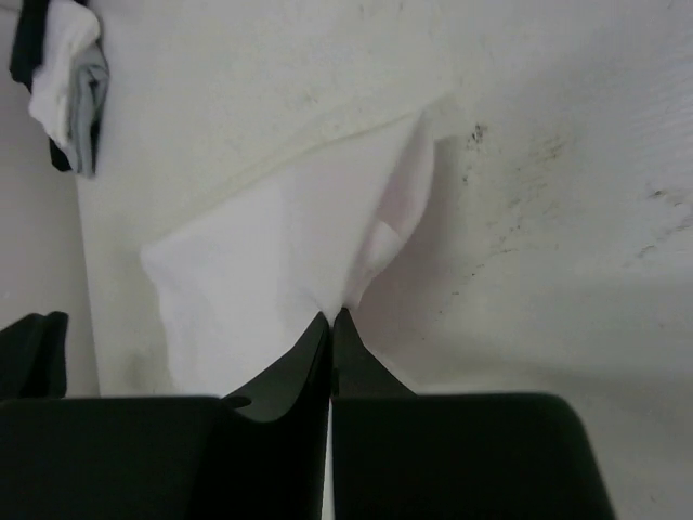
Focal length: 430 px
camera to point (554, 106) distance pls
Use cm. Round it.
15 centimetres
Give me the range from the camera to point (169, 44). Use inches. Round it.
15 inches
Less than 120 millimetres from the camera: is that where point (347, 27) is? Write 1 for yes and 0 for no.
0
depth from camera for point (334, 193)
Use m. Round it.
0.23 metres
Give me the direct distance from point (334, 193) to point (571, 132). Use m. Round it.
0.12 metres
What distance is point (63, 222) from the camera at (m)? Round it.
0.74 metres
